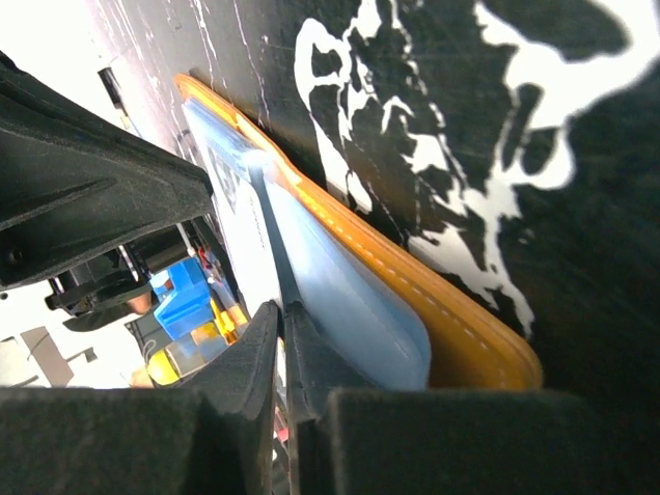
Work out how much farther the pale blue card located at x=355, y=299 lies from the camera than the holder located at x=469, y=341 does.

~0.028 m

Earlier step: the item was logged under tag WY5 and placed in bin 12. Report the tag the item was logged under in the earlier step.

The item was logged under tag WY5.

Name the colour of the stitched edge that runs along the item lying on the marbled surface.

The stitched edge is orange.

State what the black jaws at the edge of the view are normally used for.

Gripping and picking up objects

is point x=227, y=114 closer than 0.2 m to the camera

yes

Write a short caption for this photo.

A robot gripper reaches for a pale blue card in a stitched holder on a black-and-white marbled surface.

